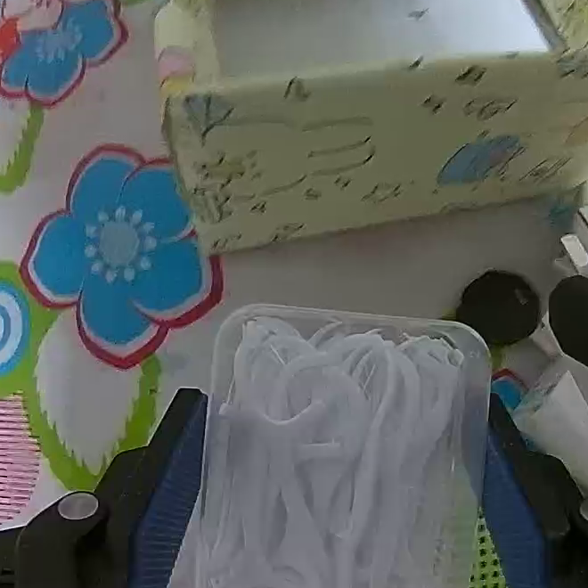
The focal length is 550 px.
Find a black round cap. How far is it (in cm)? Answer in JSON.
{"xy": [496, 306], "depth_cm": 20.9}
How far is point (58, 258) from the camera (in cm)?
20.5
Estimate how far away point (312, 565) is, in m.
0.102
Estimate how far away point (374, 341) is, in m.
0.120
